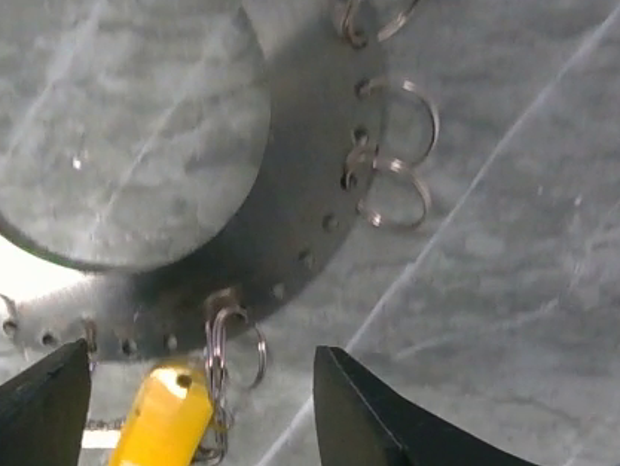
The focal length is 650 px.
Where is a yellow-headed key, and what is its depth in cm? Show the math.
Location: (170, 416)
Edges: (127, 420), (196, 449)
Apparent size = sqrt((196 - 127)**2 + (449 - 420)**2) = 75 px
Physical size ~ 2.2 cm
Distance from the camera = focal length * physical size / apparent size = 650 * 2.2 / 75 = 19.1 cm
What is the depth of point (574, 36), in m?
0.153
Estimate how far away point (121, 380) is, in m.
0.188
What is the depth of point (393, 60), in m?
0.157
